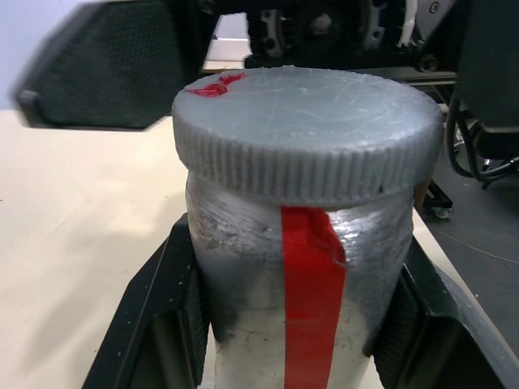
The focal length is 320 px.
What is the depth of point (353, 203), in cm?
5.3
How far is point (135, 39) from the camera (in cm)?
7.0
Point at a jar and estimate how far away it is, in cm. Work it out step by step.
Position in the image: (299, 284)
Endpoints: (189, 228), (411, 228)
Apparent size = 411 − 189 = 222 px
True size ≈ 4.3 cm
Depth = focal length × true size ÷ apparent size = 320 × 4.3 ÷ 222 = 6.2 cm
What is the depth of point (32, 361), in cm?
20.8
